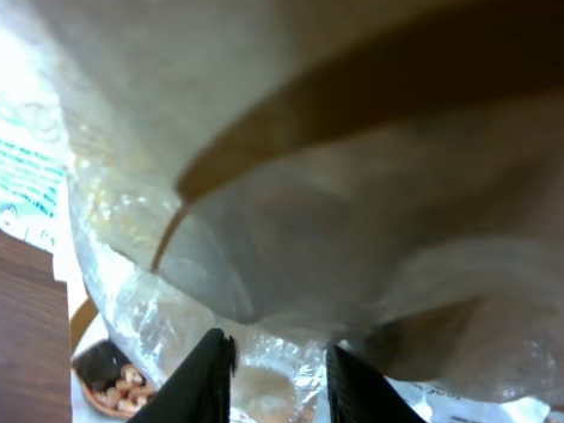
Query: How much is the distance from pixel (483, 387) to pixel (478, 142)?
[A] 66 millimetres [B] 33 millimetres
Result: A
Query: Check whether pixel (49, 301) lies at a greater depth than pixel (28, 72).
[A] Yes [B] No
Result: A
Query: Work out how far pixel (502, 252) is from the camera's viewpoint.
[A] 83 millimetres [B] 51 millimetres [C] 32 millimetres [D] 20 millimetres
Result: A
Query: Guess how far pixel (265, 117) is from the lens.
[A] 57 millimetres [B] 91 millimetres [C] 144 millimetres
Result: B
